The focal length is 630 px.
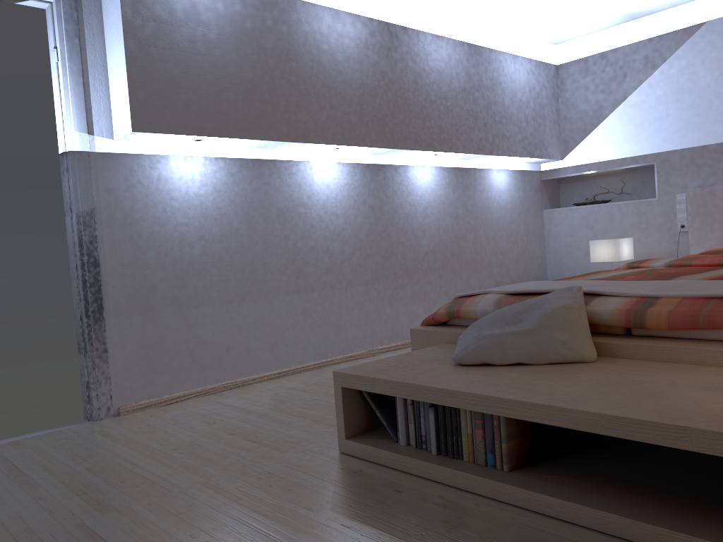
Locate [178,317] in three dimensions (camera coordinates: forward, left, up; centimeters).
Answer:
(334, 98, -25)

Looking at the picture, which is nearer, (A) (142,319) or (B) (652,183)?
(A) (142,319)

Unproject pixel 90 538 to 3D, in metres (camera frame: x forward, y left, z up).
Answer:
(1.75, 0.76, -0.75)

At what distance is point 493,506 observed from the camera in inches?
69.2

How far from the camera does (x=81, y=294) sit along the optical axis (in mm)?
3017

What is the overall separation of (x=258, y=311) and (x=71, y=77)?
61.3 inches

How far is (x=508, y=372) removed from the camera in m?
2.06

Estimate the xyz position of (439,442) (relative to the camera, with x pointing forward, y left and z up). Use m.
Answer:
(2.05, -0.26, -0.56)

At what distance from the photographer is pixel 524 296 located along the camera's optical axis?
267cm

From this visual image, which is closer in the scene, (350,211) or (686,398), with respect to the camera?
(686,398)

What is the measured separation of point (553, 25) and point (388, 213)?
2115mm

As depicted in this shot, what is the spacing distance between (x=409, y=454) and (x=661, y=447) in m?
0.79

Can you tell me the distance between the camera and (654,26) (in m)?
4.87

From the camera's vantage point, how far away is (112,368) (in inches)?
122

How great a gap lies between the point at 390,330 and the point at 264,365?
106cm

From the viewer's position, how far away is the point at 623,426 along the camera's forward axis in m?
1.49

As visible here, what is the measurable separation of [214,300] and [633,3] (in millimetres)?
3714

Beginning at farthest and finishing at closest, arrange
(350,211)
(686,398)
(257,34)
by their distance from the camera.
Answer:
(350,211) > (257,34) > (686,398)

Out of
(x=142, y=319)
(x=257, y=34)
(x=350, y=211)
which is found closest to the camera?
(x=142, y=319)

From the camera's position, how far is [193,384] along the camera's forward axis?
11.1 ft

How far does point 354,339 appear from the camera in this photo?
4.16 metres

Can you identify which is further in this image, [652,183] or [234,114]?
[652,183]

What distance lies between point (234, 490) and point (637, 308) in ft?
4.96
